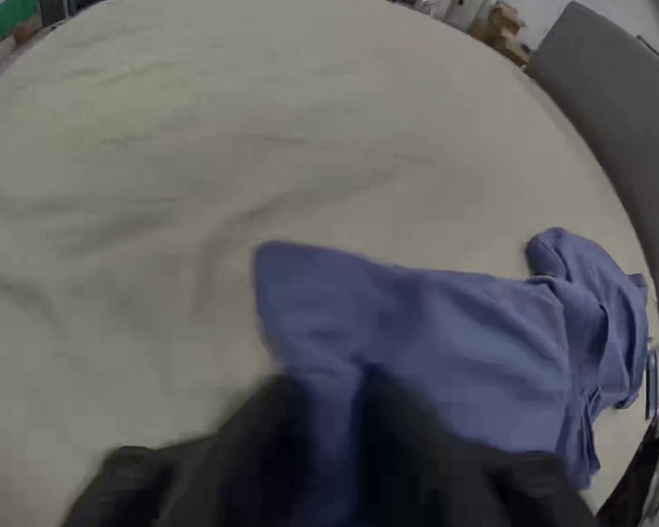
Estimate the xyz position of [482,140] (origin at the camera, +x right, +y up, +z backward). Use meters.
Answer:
(0.186, 0.150, -0.259)

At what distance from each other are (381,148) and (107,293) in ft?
0.697

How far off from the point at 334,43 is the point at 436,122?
19.0 cm

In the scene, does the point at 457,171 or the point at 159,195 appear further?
the point at 457,171

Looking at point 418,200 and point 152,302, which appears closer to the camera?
point 152,302

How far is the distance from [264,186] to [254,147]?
0.120ft

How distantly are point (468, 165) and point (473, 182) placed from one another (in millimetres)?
24

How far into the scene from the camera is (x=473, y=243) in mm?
180

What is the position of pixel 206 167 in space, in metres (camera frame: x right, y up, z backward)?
(-0.079, 0.061, -0.148)

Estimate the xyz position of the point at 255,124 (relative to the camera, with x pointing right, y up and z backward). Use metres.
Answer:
(-0.056, 0.104, -0.173)

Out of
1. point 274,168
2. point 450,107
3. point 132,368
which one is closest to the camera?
point 132,368

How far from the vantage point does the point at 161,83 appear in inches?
6.76

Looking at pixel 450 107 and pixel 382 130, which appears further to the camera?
pixel 450 107

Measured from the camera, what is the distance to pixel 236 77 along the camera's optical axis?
19.4 cm

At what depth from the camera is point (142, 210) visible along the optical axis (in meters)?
0.125

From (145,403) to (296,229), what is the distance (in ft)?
0.400

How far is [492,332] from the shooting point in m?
0.132

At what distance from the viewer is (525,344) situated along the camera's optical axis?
13.4cm

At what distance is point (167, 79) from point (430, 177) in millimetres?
261

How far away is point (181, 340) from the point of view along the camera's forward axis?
0.352ft

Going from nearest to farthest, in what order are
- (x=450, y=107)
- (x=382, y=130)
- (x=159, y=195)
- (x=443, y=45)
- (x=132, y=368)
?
1. (x=132, y=368)
2. (x=159, y=195)
3. (x=382, y=130)
4. (x=450, y=107)
5. (x=443, y=45)

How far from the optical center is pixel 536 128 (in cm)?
37.8

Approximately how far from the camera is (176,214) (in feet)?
0.430
